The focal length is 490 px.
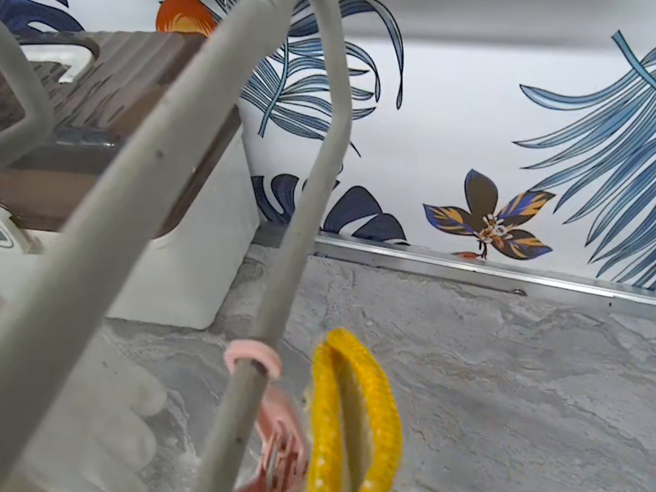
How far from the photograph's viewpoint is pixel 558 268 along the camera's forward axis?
517 millimetres

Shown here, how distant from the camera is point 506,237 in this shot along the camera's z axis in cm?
52.6

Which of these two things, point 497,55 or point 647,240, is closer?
point 497,55

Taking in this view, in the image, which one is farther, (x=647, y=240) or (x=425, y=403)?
(x=647, y=240)

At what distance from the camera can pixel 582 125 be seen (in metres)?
0.427

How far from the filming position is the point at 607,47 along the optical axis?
388 millimetres

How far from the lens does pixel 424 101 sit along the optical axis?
0.480 metres

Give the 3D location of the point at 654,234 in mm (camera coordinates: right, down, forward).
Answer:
(311, -8, 454)

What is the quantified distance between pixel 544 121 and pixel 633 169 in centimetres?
8.7

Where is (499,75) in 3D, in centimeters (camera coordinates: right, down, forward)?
(15.1, -13.6, 43.9)

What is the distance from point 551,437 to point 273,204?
0.407m

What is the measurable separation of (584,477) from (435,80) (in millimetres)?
342

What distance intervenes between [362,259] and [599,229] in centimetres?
24.5

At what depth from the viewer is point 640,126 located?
1.328 ft

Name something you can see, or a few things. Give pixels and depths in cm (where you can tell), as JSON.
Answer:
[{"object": "pink clip", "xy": [276, 469]}, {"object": "hanger", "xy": [210, 476]}, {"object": "box", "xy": [178, 247], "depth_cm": 44.5}]

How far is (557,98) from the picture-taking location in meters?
0.426

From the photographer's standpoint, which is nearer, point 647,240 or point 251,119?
point 647,240

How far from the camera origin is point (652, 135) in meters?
0.405
